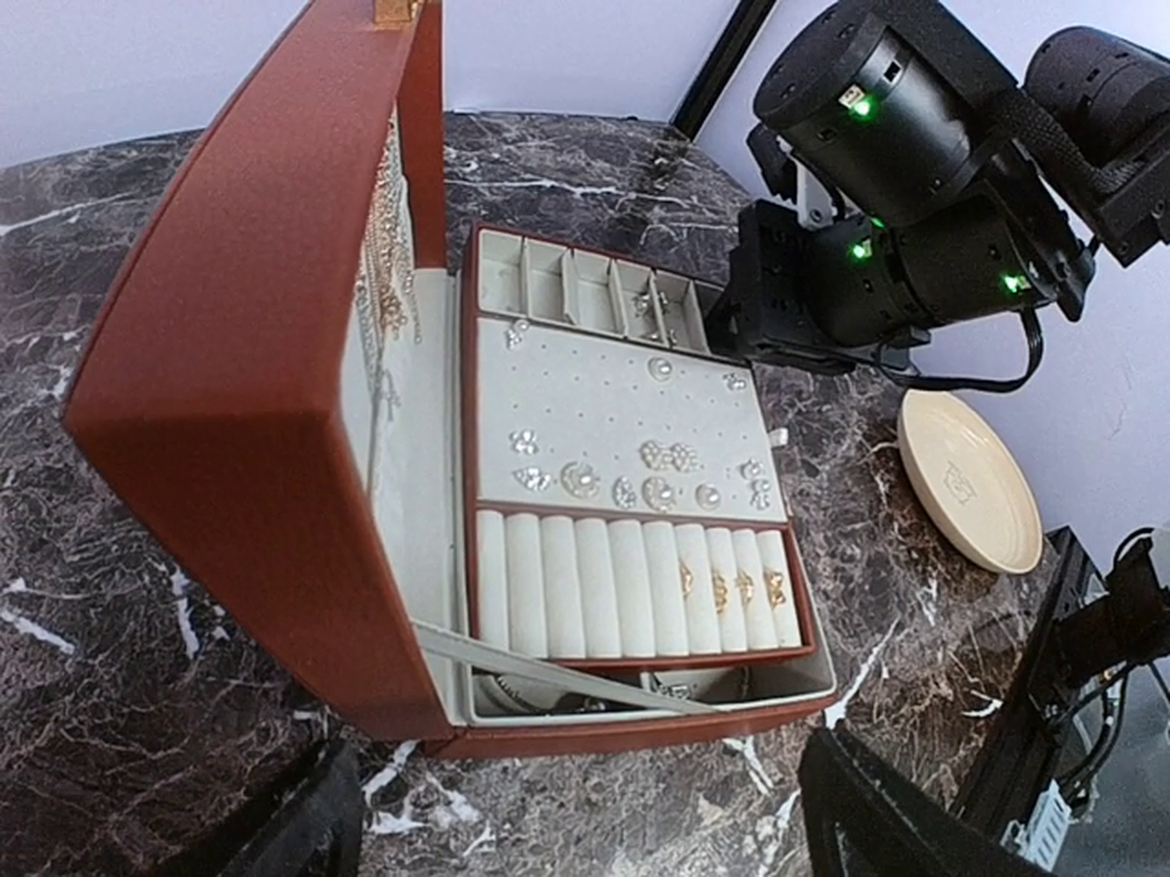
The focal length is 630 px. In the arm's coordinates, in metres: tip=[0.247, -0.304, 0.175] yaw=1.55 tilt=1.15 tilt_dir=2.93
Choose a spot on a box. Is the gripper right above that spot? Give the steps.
Box: pixel (286, 439)
Going straight down, the gripper lands at: (420, 826)
Error right in the picture ≈ -0.050 m
Error up in the picture ≈ 0.016 m
Picture right, in the arm's axes = (cos(yaw), sin(yaw)) = (cos(1.55), sin(1.55)) = (0.021, 1.000)
Picture up, in the arm's axes = (-sin(yaw), cos(yaw)) = (-1.000, 0.021)
Move = error right × picture right + error up × picture up = -0.050 × (0.021, 1.000) + 0.016 × (-1.000, 0.021) = (-0.017, -0.050) m
Target = tip + move = (0.247, -0.304) + (-0.017, -0.050) = (0.230, -0.354) m
Distance to move = √((-0.017)² + (-0.050)²) = 0.053 m
Lined up (within 0.02 m)? 0.053 ≥ 0.02, so no
